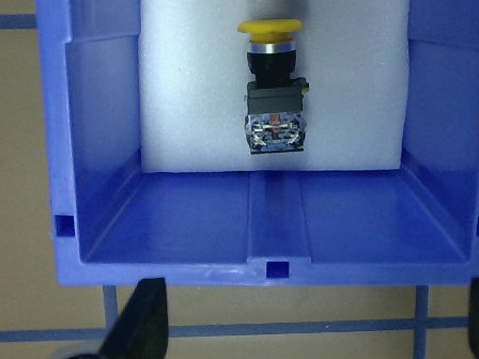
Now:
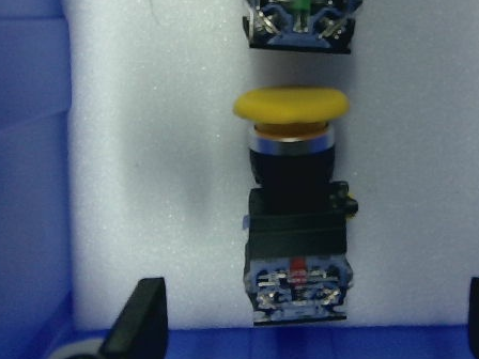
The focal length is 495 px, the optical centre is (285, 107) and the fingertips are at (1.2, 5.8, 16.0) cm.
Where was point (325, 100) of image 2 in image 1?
[289, 22]
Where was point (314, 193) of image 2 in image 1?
[284, 78]
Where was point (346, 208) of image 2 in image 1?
[302, 85]
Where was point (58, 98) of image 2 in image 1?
[133, 26]
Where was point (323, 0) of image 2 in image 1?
out of view
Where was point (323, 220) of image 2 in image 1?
[289, 91]
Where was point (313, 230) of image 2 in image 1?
[284, 97]
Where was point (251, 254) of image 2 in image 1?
[249, 112]
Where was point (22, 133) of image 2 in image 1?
[114, 42]
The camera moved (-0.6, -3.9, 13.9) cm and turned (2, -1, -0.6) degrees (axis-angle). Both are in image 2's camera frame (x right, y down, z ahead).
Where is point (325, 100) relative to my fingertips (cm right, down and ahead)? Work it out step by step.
Match in image 1: (289, 22)
Lens distortion: small
With the camera's turn undone = (289, 22) rotated by (-2, 1, 0.6) degrees = (298, 40)
Shift in y = 40 - 100 = -60 px
Pixels from centre = 40 - 107 = -67 px
Depth = (focal length × move down - pixels from centre × move ahead) / shift = (495 × (-3.9) - (-67) × 13.9) / (-60) = (-1930.5 - (-931.3)) / (-60) = -999.2 / (-60) = 16.7 cm
Right of the camera = (x - centre x) × depth / focal length = (325 - 285) × 16.7 / 495 = 1.3 cm
Down from the camera = (y - centre y) × depth / focal length = (100 - 107) × 16.7 / 495 = -0.2 cm
From the fingertips = (right, down, depth) - fingertips = (1.3, -0.2, 16.7) - (1.2, 5.8, 16.0) = (0.1, -6.0, 0.7) cm
Between the fingers? no
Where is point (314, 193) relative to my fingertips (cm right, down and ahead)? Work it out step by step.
Match in image 1: (284, 78)
Lens distortion: small
With the camera's turn undone = (284, 78) rotated by (-2, 1, 0.6) degrees = (293, 95)
Shift in y = 95 - 193 = -98 px
Pixels from centre = 95 - 107 = -12 px
Depth = (focal length × move down - pixels from centre × move ahead) / shift = (495 × (-3.9) - (-12) × 13.9) / (-98) = (-1930.5 - (-166.8)) / (-98) = -1763.7 / (-98) = 18.0 cm
Right of the camera = (x - centre x) × depth / focal length = (314 - 285) × 18.0 / 495 = 1.1 cm
Down from the camera = (y - centre y) × depth / focal length = (193 - 107) × 18.0 / 495 = 3.1 cm
From the fingertips = (right, down, depth) - fingertips = (1.1, 3.1, 18.0) - (1.2, 5.8, 16.0) = (-0.1, -2.7, 2.0) cm
Between the fingers? no
